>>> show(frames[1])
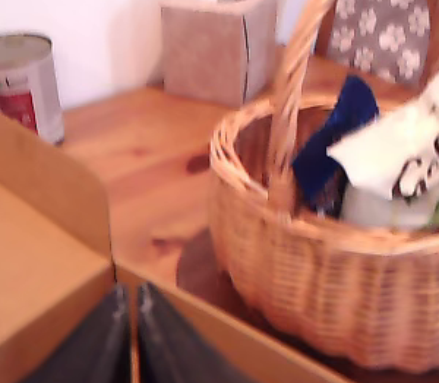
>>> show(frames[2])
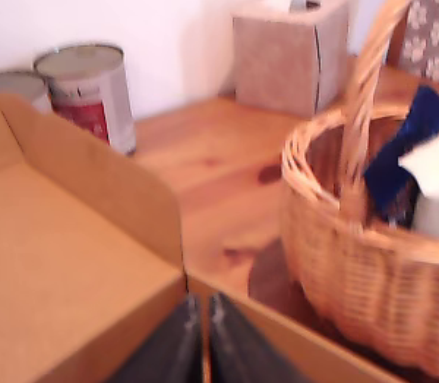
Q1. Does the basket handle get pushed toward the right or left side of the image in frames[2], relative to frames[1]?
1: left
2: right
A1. 2: right

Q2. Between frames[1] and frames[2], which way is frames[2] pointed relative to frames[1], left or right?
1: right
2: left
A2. 2: left

